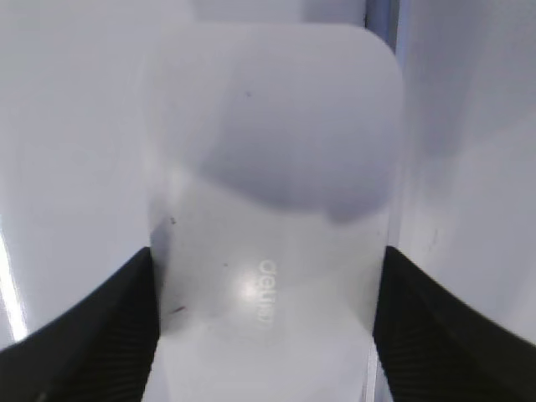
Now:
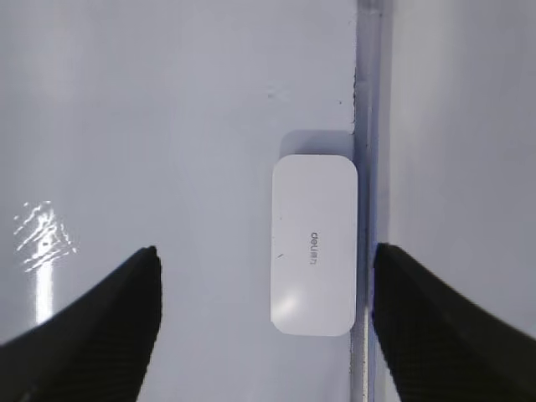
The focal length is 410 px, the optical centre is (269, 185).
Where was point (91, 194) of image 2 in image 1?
out of view
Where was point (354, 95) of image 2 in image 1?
out of view
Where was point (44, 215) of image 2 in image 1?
out of view
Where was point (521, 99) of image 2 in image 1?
out of view
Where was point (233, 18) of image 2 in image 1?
out of view
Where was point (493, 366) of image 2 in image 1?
on the gripper
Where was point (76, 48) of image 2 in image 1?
out of view
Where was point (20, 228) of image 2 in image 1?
out of view
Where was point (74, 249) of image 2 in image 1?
out of view
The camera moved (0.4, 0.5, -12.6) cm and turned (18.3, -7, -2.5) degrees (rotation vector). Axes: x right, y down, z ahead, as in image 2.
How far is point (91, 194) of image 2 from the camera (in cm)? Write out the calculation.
Same point in image 1: out of view, so can't triangulate
Depth by eye ≈ 33.2 cm
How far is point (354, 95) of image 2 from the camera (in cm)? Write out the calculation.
Same point in image 1: out of view, so can't triangulate
Depth by eye ≈ 31.7 cm
